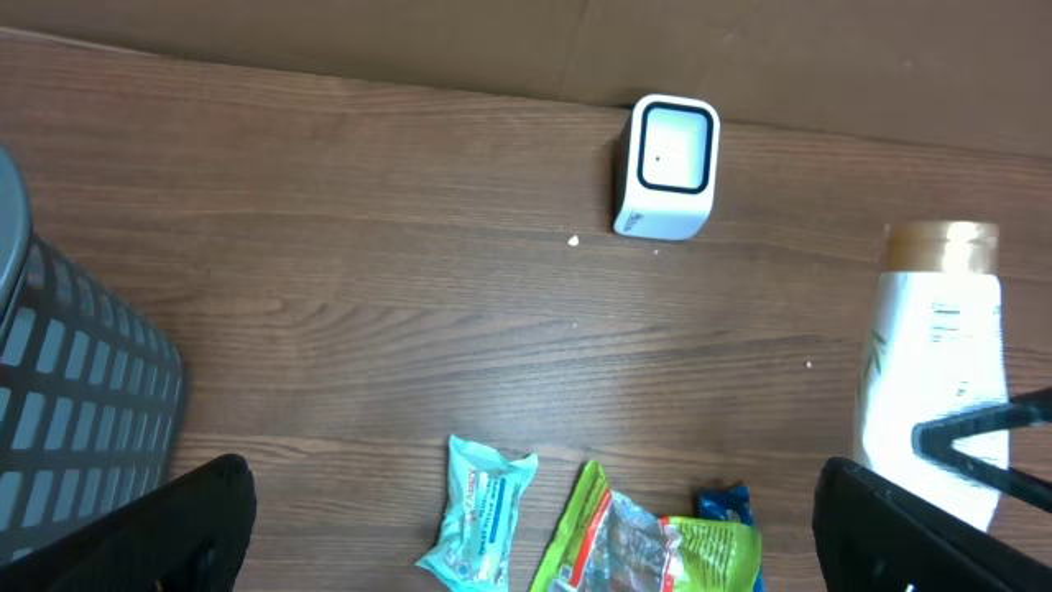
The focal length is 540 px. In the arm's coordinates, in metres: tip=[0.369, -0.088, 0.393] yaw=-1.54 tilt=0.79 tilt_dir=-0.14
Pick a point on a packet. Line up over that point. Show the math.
Packet: pixel (469, 558)
Spot straight below the gripper: (450, 475)
Error right in the image: about 0.018 m
Error up in the image: about -0.063 m
Image right, in the arm's axes = (cos(yaw), sin(yaw)) = (cos(-1.54), sin(-1.54)) = (0.031, -1.000)
Image up, in the arm's axes = (-sin(yaw), cos(yaw)) = (1.000, 0.031)
Move = error right * image right + error up * image up = 0.018 * (0.031, -1.000) + (-0.063) * (1.000, 0.031) = (-0.062, -0.020) m
New position = tip + move = (0.369, -0.088) + (-0.062, -0.020) = (0.307, -0.108) m
Distance to move = sqrt((-0.062)^2 + (-0.020)^2) = 0.065 m
Lined up before moving (within 0.02 m)? 0.065 >= 0.02, so no
